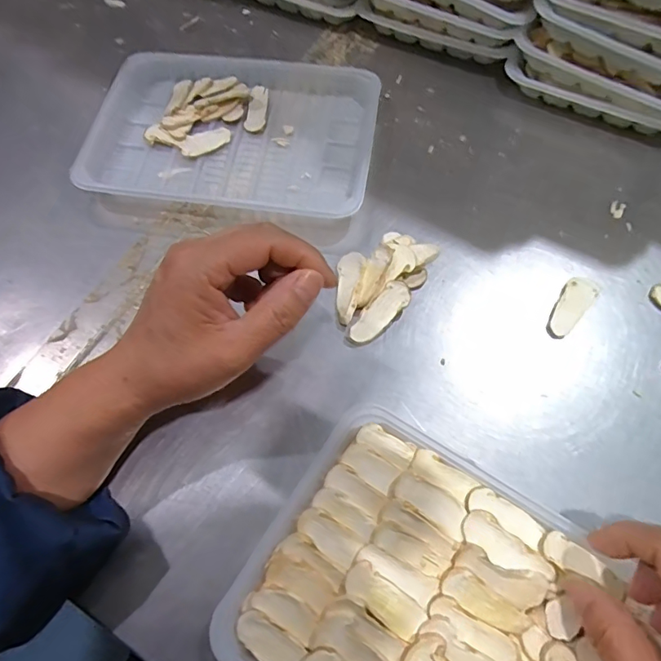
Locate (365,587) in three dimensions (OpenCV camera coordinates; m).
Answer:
(0.018, 0.137, 0.255)

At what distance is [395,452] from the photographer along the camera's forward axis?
0.29m

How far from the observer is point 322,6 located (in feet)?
1.55

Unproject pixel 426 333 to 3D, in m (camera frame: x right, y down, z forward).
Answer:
(0.069, 0.002, 0.344)

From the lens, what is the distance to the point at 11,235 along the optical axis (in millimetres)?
386

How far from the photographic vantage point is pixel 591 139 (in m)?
0.42

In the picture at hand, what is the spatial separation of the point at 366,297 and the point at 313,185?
0.12 metres

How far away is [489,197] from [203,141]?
0.24m

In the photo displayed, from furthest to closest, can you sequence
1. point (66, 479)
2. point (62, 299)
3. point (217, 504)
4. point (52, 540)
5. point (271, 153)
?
1. point (271, 153)
2. point (62, 299)
3. point (217, 504)
4. point (66, 479)
5. point (52, 540)

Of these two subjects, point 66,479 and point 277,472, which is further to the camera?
point 277,472

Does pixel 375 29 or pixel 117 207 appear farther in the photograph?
pixel 375 29

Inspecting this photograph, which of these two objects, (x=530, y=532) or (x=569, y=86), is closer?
(x=530, y=532)

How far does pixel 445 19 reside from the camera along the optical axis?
1.403ft

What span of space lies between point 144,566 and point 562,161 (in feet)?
1.43

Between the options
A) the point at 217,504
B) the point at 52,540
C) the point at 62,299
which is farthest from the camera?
the point at 62,299

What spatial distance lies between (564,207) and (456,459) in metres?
0.23

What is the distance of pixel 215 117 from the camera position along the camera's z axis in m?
0.42

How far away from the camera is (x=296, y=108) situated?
16.92 inches

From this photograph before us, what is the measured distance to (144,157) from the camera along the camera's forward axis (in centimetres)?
41.1

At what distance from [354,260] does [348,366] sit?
8.0 centimetres

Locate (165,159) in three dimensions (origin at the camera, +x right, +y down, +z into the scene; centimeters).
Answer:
(-14.1, -14.6, 40.9)

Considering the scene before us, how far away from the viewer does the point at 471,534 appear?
0.27 meters

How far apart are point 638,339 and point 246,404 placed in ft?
0.91
